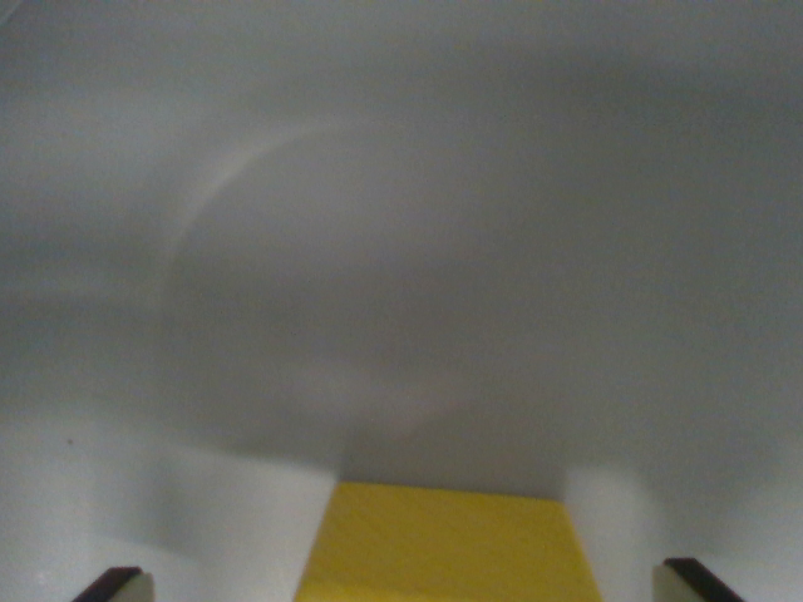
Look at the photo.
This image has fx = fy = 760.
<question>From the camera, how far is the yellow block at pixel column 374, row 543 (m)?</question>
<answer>0.119 m.</answer>
